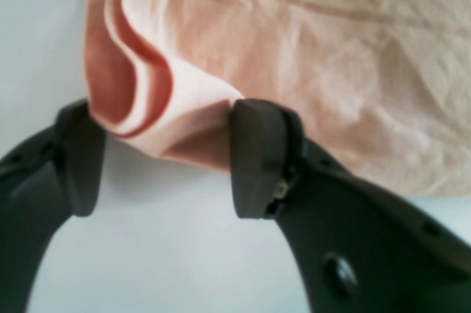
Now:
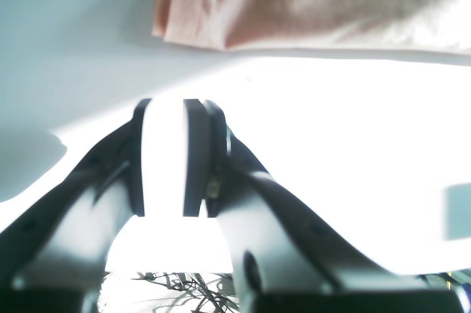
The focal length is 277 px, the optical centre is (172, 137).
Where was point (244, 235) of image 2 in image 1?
on the gripper
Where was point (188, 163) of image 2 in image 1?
moved
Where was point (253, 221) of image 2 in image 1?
on the gripper
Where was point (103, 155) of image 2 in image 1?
on the gripper
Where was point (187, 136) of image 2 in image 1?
moved
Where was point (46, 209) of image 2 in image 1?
on the gripper
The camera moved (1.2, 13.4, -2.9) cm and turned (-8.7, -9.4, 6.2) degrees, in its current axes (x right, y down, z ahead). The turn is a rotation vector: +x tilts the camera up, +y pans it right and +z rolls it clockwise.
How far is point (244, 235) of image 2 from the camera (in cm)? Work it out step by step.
In image 1: it moves with the camera, so can't triangulate
Depth ≈ 7.6 cm
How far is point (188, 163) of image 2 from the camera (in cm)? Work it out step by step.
In image 1: it moved, so can't triangulate
Depth ≈ 8.9 cm
